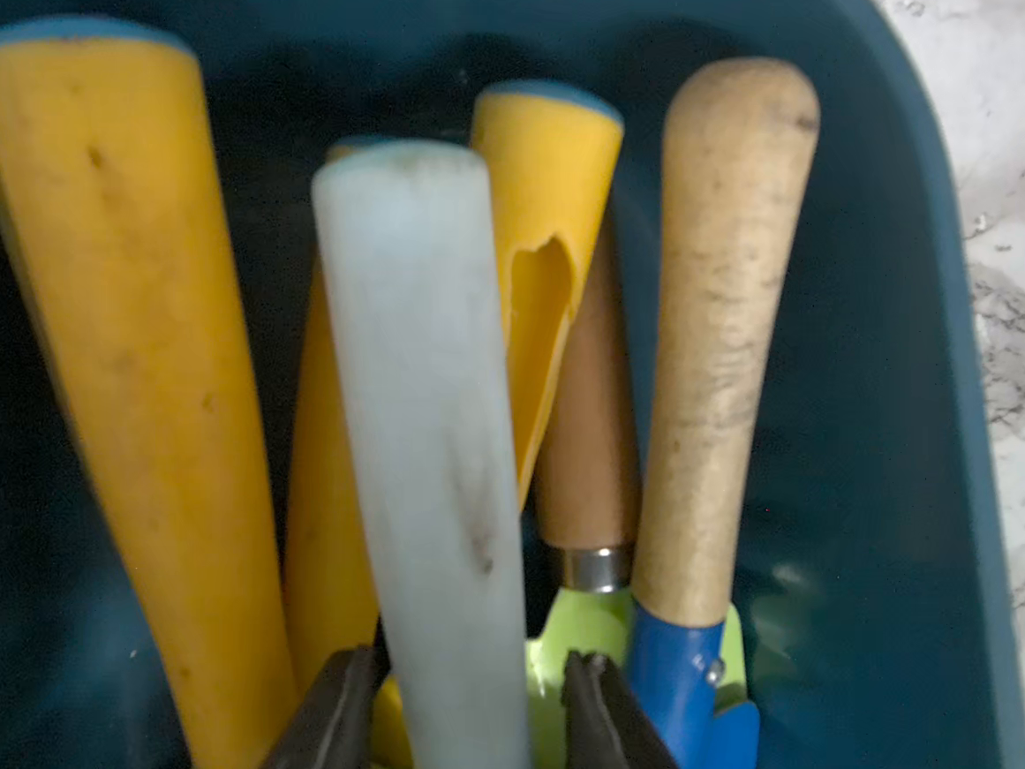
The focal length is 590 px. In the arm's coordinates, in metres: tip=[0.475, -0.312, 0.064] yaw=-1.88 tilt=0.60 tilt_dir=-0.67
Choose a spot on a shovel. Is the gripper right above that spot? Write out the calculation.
Shovel: pixel (403, 196)
Spot straight below the gripper: (466, 680)
Gap right in the picture ≈ -0.014 m
Gap up in the picture ≈ 0.065 m
Picture right, in the arm's axes = (cos(yaw), sin(yaw)) = (cos(-1.88), sin(-1.88)) = (-0.304, -0.953)
Picture up, in the arm's axes = (-sin(yaw), cos(yaw)) = (0.953, -0.304)
Move = gap right · picture right + gap up · picture up = -0.014 · (-0.304, -0.953) + 0.065 · (0.953, -0.304) = (0.066, -0.006) m
Target = tip + move = (0.475, -0.312) + (0.066, -0.006) = (0.541, -0.318) m
Distance to move = √(0.066² + (-0.006)²) = 0.066 m
Lined up (within 0.02 m)? 0.066 ≥ 0.02, so no
